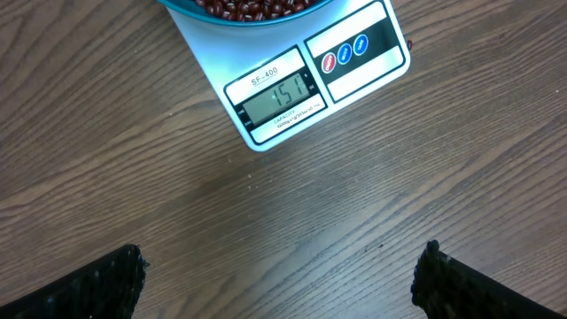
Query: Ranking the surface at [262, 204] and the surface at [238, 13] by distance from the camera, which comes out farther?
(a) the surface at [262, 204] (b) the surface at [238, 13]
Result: a
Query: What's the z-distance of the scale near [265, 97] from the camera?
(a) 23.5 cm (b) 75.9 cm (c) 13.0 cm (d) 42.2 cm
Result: a
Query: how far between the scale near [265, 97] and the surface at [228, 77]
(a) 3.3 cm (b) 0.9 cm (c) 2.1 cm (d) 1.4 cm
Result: a
